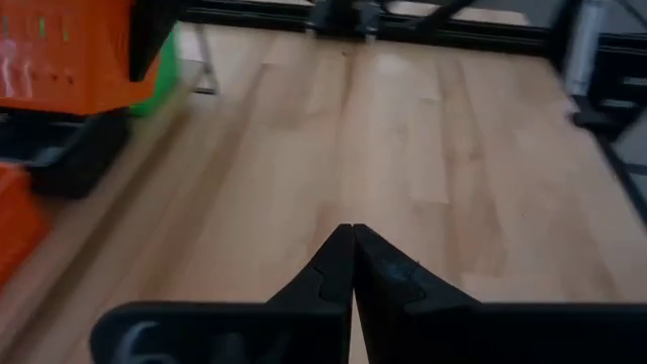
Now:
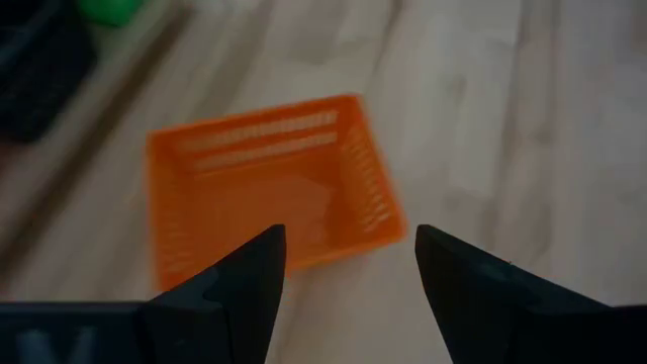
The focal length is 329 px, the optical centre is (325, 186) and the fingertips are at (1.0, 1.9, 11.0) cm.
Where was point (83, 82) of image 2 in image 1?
[119, 154]
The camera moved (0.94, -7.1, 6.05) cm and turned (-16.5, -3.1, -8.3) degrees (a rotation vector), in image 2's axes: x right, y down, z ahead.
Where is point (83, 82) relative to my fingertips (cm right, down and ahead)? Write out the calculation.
Match in image 1: (119, 154)
Lens distortion: small
Without the rotation = (119, 154) rotated by (16.5, 3.1, 8.3) degrees = (141, 25)
Disparity in x = 141 - 83 = 58 px
Pixels from centre = 141 - 325 = -184 px
Depth = (focal length * move right - pixels from centre * move ahead) / disparity = (329 * 0.94 - (-184) * 6.05) / 58 = (309.26 - (-1113.2)) / 58 = 1422.46 / 58 = 24.5 cm
Right of the camera ≈ -18.3 cm
Down from the camera ≈ -7.9 cm
From the fingertips = (right, down, depth) - fingertips = (-18.3, -7.9, 24.5) - (1.0, 1.9, 11.0) = (-19.3, -9.8, 13.5) cm
Is that point where the fingertips would close? no
